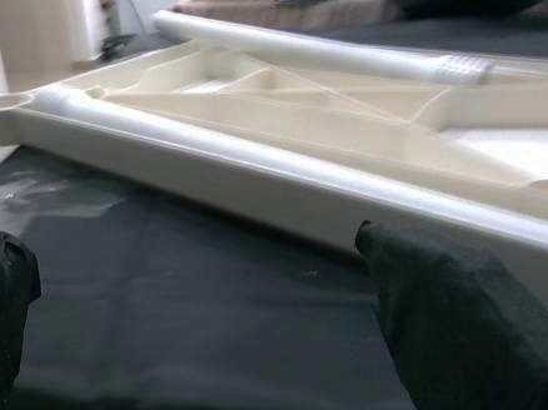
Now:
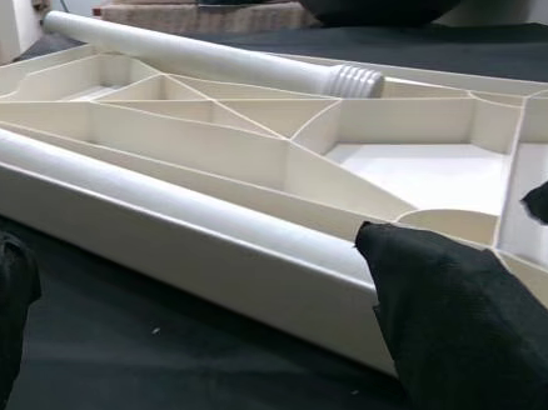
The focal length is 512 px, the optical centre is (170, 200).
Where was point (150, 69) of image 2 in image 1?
[260, 62]
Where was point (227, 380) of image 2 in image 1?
hidden
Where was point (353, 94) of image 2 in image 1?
[461, 82]
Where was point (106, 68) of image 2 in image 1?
[212, 62]
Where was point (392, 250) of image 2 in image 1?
on the gripper
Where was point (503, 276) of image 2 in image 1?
on the gripper
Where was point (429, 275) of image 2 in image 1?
on the gripper
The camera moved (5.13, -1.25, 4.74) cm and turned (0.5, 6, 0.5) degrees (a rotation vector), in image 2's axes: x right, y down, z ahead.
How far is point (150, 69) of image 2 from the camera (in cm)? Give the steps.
Same point in image 1: (260, 62)
Lens distortion: small
Corrected for the turn = (260, 62) rotated by (-0.5, -6, -0.5) degrees = (204, 68)
Disparity in x = 204 − 150 = 54 px
Pixels from centre = 204 − 170 = 34 px
Depth = (focal length × move right − pixels from centre × move ahead) / disparity = (512 × 5.13 − 34 × 4.74) / 54 = (2626.56 − 161.16) / 54 = 2465.4 / 54 = 45.7 cm
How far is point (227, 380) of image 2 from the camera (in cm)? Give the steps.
Same point in image 1: hidden, so can't triangulate
Depth ≈ 17.8 cm
